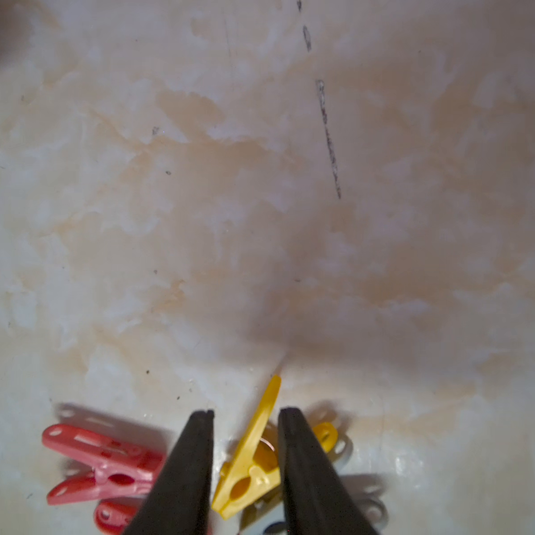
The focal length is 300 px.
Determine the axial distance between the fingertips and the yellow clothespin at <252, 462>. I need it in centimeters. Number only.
1.1

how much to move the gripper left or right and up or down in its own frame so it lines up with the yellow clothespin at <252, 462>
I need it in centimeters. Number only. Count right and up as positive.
(-0.1, -2.9)

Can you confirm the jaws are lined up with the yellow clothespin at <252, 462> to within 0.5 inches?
no

